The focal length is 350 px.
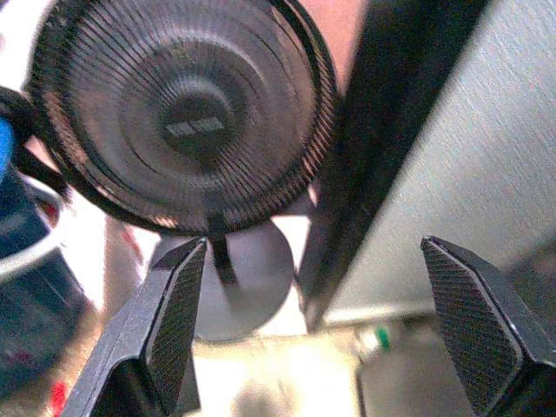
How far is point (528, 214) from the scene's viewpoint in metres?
0.422

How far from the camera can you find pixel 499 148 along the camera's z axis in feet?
1.088

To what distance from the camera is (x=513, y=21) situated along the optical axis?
234 millimetres

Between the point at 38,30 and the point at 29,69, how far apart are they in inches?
1.53

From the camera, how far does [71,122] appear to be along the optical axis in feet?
1.274

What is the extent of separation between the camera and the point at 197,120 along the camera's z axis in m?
0.408

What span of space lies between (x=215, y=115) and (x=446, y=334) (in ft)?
1.189

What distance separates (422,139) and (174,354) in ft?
0.997

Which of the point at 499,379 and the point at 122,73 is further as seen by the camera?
the point at 122,73

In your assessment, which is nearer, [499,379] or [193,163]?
[499,379]

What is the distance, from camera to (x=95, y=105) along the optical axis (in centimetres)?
38.6

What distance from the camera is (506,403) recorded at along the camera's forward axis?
0.075 meters

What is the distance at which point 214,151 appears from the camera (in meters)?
0.442

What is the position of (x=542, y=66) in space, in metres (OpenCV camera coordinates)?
(0.196, -0.104, 0.260)

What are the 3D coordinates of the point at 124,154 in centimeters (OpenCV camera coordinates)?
(-18.6, -6.3, 42.6)

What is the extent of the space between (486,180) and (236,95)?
0.286 metres

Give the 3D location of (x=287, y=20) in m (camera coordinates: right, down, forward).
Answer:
(0.010, -0.198, 0.373)

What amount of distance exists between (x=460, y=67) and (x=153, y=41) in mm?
288

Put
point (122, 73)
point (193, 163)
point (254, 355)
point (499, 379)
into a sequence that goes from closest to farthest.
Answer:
point (499, 379) → point (122, 73) → point (193, 163) → point (254, 355)

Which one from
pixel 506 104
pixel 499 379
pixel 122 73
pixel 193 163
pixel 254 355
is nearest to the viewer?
pixel 499 379

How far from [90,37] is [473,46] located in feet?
1.124

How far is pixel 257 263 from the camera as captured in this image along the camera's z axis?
0.793 m
